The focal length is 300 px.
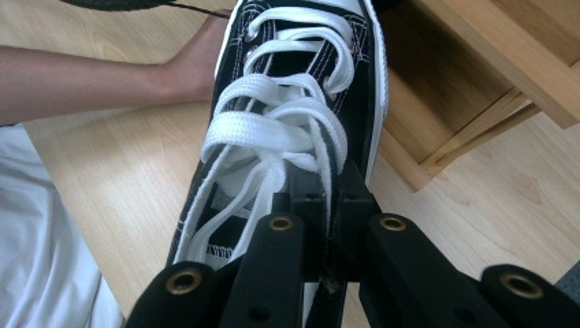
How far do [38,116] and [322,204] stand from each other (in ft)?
1.047

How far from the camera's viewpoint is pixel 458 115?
1.113 feet

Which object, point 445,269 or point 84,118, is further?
point 84,118

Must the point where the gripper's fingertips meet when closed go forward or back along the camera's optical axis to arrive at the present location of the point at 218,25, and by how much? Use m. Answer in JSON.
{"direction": "forward", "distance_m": 0.169}

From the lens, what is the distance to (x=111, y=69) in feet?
0.891

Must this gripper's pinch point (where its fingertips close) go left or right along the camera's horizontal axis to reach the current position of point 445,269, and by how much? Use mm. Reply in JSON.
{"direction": "right", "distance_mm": 21}

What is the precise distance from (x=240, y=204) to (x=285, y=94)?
4.6 cm

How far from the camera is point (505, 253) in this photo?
0.304 meters

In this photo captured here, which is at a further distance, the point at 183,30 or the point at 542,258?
the point at 183,30

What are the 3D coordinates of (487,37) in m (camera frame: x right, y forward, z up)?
(0.101, 0.151, 0.065)

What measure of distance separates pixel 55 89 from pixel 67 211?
0.155 metres

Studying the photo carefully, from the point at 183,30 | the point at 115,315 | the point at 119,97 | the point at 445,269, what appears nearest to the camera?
the point at 445,269

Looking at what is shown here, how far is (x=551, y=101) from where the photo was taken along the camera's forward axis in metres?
0.142

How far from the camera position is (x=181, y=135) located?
1.112ft

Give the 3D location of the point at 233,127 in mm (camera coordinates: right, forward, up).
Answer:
(-17, 93, 11)

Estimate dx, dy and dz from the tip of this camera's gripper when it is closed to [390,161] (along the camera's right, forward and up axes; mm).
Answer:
(102, 213, 8)

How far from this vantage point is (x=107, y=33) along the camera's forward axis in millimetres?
378

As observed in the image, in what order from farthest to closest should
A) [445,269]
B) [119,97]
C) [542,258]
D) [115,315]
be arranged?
[115,315] → [542,258] → [119,97] → [445,269]

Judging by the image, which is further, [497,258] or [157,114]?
[157,114]

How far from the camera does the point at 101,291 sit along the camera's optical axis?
0.336 m

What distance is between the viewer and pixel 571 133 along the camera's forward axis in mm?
339

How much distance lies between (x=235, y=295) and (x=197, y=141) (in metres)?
0.305

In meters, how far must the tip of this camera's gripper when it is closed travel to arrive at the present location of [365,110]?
0.044

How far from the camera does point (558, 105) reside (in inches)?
5.56

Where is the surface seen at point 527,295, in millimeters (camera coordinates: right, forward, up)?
(42, 53, -24)

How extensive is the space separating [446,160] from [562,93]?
174 millimetres

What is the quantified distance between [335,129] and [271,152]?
0.076ft
